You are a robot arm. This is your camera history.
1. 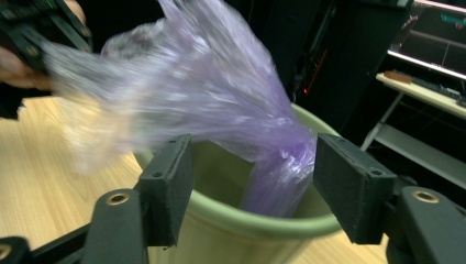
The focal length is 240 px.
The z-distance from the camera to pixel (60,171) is 36.8 cm.
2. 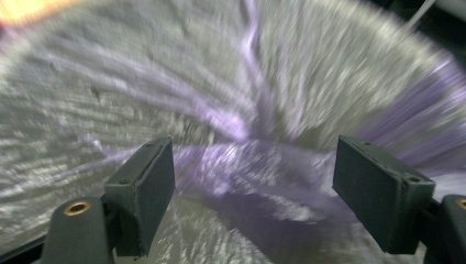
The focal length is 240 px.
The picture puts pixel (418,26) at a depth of 166.3 cm.
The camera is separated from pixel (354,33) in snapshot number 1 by 171.3 cm.
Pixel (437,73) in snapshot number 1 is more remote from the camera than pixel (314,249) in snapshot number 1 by 116.4 cm.
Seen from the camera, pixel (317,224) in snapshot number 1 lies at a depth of 14.8 cm.
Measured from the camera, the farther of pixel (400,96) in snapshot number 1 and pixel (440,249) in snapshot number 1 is pixel (400,96) in snapshot number 1.
